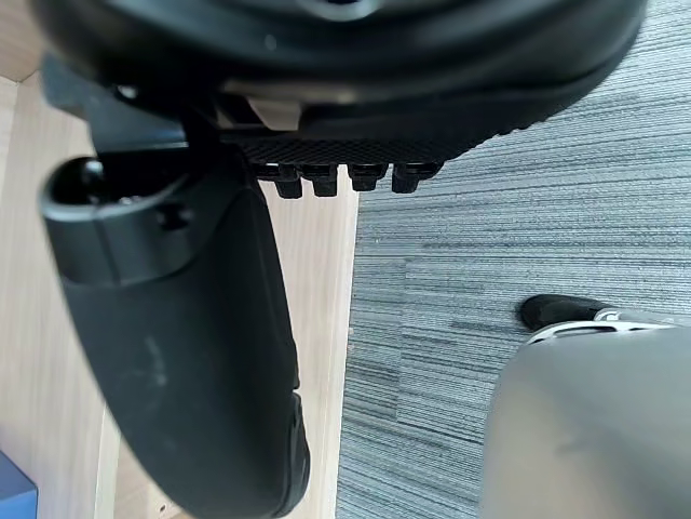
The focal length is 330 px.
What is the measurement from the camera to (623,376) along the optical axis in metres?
0.136

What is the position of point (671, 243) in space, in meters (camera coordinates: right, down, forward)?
(0.443, -0.027, 0.447)

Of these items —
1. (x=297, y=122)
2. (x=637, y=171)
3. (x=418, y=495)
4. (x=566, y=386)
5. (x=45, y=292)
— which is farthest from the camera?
(x=418, y=495)

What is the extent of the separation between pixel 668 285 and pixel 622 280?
0.173ft

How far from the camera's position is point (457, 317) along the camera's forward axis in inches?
22.84

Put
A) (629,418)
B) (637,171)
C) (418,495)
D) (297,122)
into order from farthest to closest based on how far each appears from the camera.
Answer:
1. (418,495)
2. (637,171)
3. (629,418)
4. (297,122)

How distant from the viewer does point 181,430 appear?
2.23 inches

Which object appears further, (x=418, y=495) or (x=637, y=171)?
(x=418, y=495)

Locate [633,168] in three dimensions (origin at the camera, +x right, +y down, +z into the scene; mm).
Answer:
(414, -140, 475)

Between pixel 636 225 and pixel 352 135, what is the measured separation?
58.1cm

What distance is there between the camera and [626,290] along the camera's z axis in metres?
0.467

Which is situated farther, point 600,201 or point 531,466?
point 600,201

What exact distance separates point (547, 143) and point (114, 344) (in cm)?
63.7

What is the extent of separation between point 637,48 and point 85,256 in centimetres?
72.1

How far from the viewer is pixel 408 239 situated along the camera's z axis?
63.8 centimetres

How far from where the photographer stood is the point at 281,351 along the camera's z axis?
0.221 ft

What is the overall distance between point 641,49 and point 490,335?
49.5 cm

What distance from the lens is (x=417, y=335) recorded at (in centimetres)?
61.2

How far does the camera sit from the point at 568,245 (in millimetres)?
507

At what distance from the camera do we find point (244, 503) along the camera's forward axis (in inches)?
2.74

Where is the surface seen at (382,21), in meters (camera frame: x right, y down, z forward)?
(0.004, -0.029, 0.039)

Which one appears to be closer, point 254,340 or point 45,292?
point 254,340

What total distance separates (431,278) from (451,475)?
0.340 m
